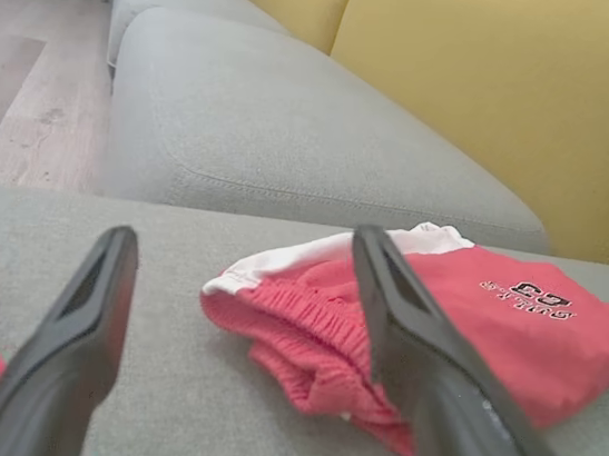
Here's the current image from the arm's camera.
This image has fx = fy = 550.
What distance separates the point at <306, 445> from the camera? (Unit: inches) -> Its depth is about 8.9 in.
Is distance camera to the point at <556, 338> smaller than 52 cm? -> Yes
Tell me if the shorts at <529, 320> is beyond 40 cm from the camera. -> No
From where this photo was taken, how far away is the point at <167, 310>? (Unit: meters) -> The camera is 0.271 m from the point at <167, 310>.
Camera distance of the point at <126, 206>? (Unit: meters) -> The depth is 0.378 m.
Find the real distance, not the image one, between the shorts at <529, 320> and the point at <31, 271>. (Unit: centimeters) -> Best guess: 24.9 cm.
